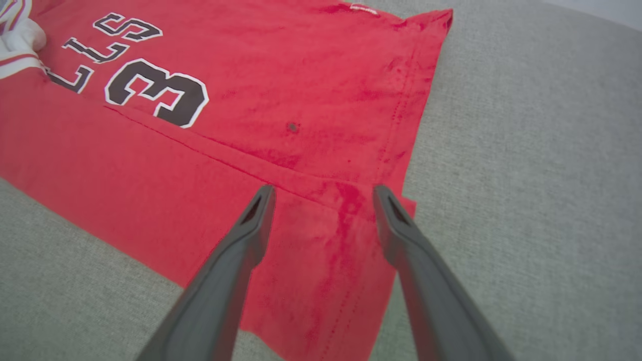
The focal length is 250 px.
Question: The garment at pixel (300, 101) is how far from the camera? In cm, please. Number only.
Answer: 17.2

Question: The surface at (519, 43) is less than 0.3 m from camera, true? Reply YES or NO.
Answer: YES

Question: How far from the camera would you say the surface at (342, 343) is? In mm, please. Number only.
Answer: 119

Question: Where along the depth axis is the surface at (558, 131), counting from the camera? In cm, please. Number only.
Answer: 16.9

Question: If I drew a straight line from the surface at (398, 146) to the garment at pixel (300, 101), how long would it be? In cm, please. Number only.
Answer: 7.3

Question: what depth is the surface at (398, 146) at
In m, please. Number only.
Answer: 0.157

